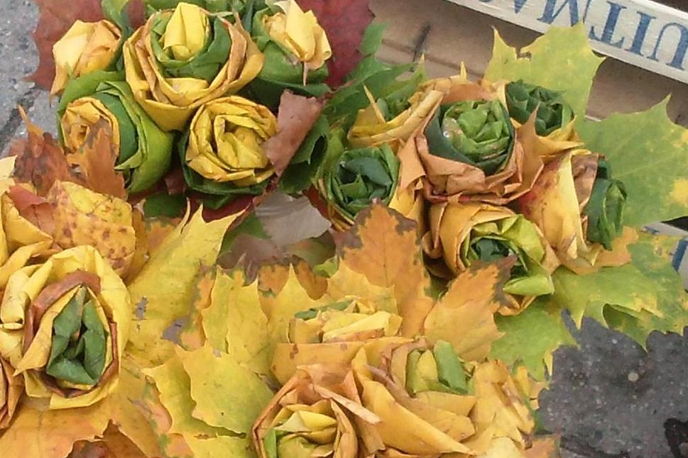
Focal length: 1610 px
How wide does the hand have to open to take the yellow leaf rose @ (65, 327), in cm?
I'd estimate 7 cm.
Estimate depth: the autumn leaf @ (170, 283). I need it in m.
Depth: 0.89 m.
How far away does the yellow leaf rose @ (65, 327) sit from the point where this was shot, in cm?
82 cm from the camera.
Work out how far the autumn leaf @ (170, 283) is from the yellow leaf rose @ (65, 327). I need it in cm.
~9 cm
